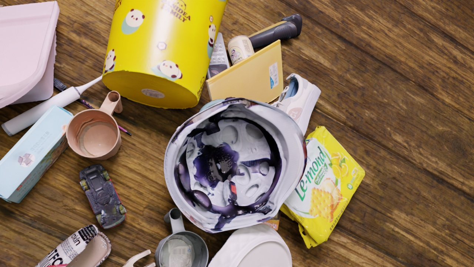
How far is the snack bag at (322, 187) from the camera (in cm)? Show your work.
Edges: (353, 157), (304, 243)
Physical size: about 21.7 cm
Size in pixels = sqrt((353 - 304)^2 + (243 - 157)^2) = 99 px
Focal length: about 340 px
Depth = focal length * physical size / size in pixels = 340 * 21.7 / 99 = 74.5 cm
